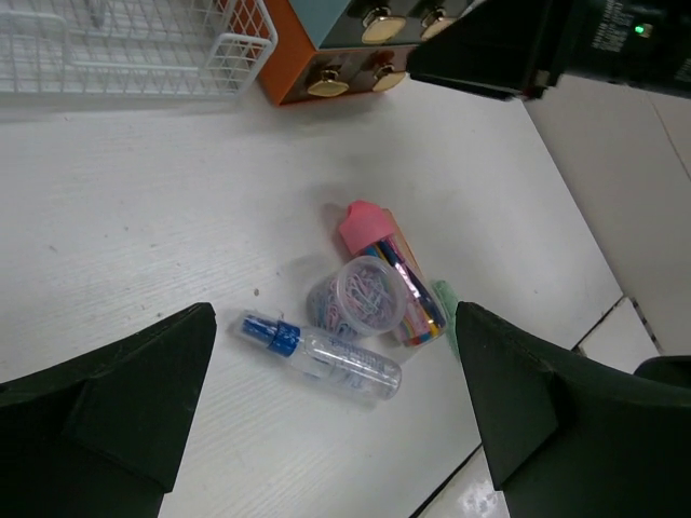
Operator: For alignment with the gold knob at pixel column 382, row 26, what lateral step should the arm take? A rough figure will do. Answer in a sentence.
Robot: In the left-right direction, the gold knob at pixel column 382, row 26 is displaced from the claw by 0.03 metres right.
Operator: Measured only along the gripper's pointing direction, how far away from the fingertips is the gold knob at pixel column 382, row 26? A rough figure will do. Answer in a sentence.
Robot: The axial distance from the jaws to the gold knob at pixel column 382, row 26 is 0.26 metres.
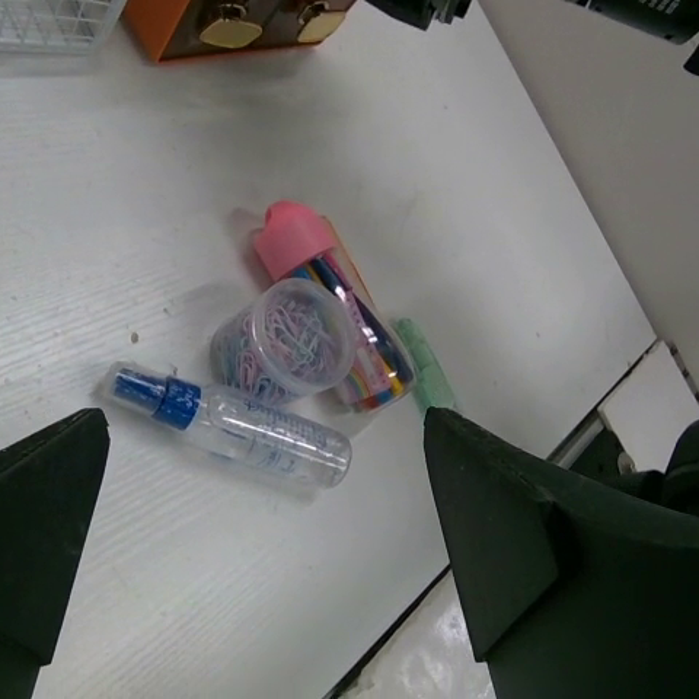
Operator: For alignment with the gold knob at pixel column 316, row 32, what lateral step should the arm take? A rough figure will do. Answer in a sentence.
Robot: In the left-right direction, the gold knob at pixel column 316, row 32 is displaced from the claw by 0.03 metres right.
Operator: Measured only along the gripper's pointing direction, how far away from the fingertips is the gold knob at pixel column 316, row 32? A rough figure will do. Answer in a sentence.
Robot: The axial distance from the jaws to the gold knob at pixel column 316, row 32 is 0.35 metres.
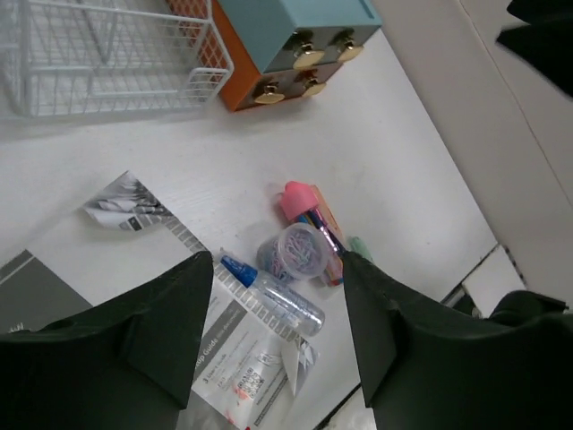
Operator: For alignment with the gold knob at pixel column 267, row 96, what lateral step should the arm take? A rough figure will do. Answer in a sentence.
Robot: In the left-right direction, the gold knob at pixel column 267, row 96 is displaced from the claw by 0.02 metres left.
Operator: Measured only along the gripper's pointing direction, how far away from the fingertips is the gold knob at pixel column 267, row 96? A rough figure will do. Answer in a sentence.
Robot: The axial distance from the jaws to the gold knob at pixel column 267, row 96 is 0.31 metres.
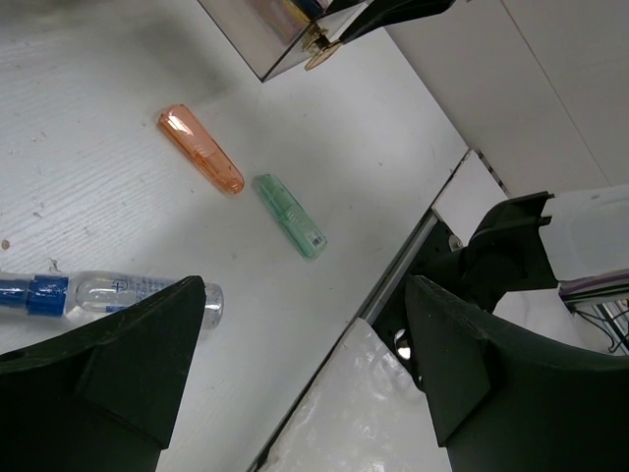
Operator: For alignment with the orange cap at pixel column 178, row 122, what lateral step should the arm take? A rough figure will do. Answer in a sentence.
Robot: In the left-right direction, the orange cap is displaced from the claw by 0.10 metres left.
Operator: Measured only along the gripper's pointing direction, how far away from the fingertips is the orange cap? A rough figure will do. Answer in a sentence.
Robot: The axial distance from the jaws to the orange cap is 0.18 metres.
